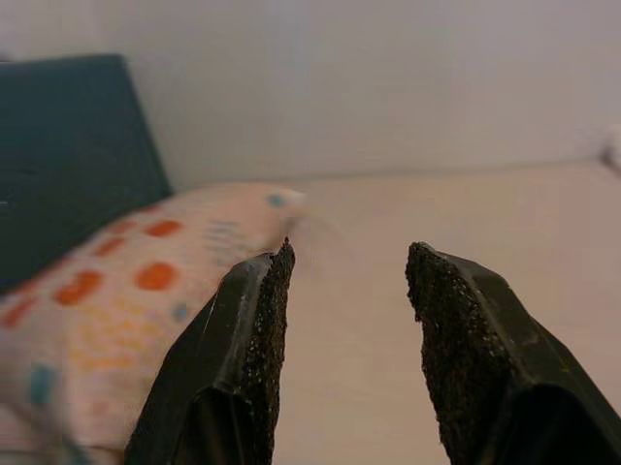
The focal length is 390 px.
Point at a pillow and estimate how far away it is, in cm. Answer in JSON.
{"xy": [91, 326], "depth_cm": 51.4}
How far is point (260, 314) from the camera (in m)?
0.074
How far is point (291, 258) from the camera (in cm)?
10.3
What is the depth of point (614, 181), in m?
0.900
